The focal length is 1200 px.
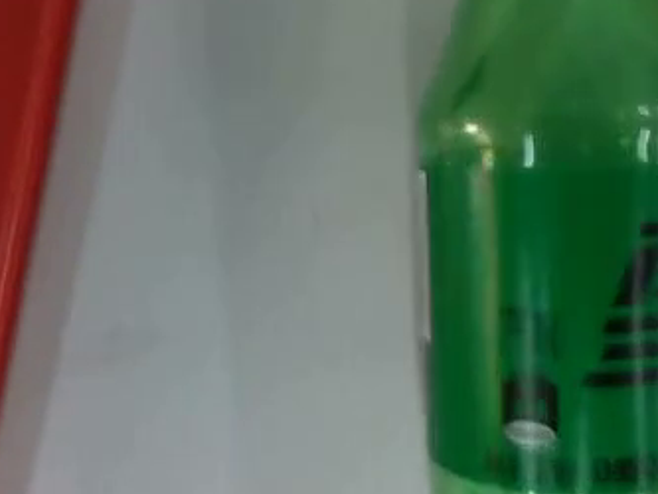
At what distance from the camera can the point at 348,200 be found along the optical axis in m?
0.281

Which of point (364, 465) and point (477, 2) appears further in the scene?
point (364, 465)

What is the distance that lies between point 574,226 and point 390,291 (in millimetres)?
75

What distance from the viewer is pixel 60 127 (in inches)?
11.33

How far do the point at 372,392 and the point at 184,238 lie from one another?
58mm

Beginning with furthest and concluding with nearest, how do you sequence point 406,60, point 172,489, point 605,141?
point 172,489 → point 406,60 → point 605,141

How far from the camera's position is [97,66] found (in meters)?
0.285

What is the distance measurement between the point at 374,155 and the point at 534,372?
78 millimetres

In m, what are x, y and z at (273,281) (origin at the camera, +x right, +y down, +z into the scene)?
(-0.013, 0.008, 0.286)

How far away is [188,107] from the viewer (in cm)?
28.3

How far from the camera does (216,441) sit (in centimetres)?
29.3

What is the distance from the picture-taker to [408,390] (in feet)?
0.934

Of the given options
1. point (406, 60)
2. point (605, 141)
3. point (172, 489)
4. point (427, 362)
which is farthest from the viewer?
point (172, 489)

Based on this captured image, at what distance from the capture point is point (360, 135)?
10.98 inches

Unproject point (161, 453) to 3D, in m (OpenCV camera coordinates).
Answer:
(-0.041, 0.051, 0.295)

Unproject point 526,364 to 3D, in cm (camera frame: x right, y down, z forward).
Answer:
(3.7, 2.2, 22.2)

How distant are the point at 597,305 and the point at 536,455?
0.031 meters

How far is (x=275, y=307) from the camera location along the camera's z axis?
28.6cm

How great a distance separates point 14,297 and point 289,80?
84mm

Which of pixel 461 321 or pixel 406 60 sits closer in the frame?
pixel 461 321

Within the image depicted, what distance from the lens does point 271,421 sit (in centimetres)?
29.0

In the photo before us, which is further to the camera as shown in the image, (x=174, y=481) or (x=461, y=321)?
(x=174, y=481)

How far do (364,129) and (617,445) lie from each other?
0.098m
